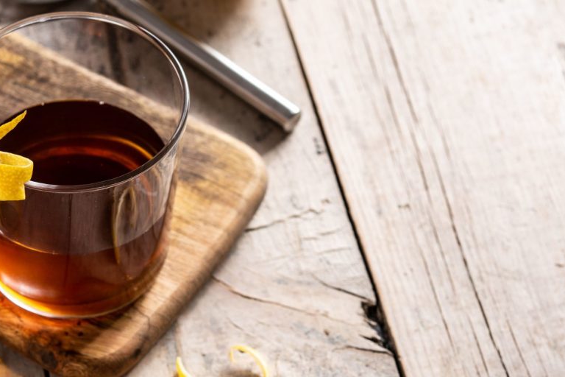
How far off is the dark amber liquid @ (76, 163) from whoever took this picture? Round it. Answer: Around 51 cm
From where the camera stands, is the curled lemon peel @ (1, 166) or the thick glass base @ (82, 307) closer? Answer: The curled lemon peel
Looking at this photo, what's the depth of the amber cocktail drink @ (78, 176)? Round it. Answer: Around 50 cm
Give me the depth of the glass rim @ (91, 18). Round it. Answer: Around 50 cm
